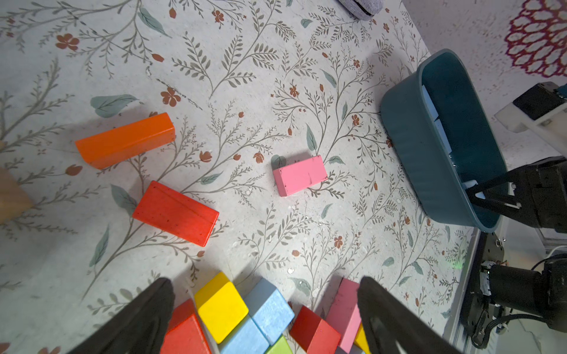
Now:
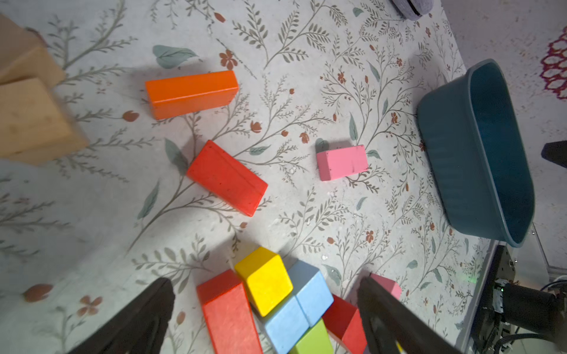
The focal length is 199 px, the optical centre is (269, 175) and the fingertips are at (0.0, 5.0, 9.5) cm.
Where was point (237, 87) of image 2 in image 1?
[174, 126]
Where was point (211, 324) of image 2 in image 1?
out of view
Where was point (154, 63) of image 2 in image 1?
[93, 115]
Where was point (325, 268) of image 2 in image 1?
[292, 281]
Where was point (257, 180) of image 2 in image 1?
[207, 209]
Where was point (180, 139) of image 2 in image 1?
[127, 182]
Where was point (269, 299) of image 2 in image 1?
[224, 326]
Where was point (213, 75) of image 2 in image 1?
[145, 121]
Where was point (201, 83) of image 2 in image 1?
[134, 131]
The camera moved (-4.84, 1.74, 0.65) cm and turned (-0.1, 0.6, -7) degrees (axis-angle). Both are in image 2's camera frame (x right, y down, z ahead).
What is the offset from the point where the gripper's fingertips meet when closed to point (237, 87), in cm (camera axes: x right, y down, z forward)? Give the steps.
Same point in image 1: (174, 126)
Lens distortion: small
With the camera's turn undone = (174, 126) rotated by (0.1, -0.6, 7) degrees = (178, 114)
Shift in x = 178 - 237 = -59 px
Pixels from centre = 178 - 269 = -91 px
Depth = (focal length * move right - pixels from centre * move ahead) / shift = (199 * (-4.84) - (-91) * 0.65) / (-59) = (-963.16 - (-59.15)) / (-59) = -904.01 / (-59) = 15.3 cm
Right of the camera ≈ -2.5 cm
Down from the camera ≈ -6.4 cm
Offset = (right, down, depth) - fingertips = (-2.5, -6.4, 15.3) - (0.0, 5.0, 9.5) = (-2.5, -11.4, 5.8) cm
If I closed now, would that point be between the fingertips? no
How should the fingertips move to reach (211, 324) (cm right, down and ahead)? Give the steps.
Same point in image 1: out of view, so can't triangulate
Estimated depth ≈ 12.4 cm
Right of the camera ≈ -3.6 cm
Down from the camera ≈ 8.8 cm
Offset = (right, down, depth) - fingertips = (-3.6, 8.8, 12.4) - (0.0, 5.0, 9.5) = (-3.6, 3.8, 2.9) cm
If I closed now, would that point be between the fingertips? no
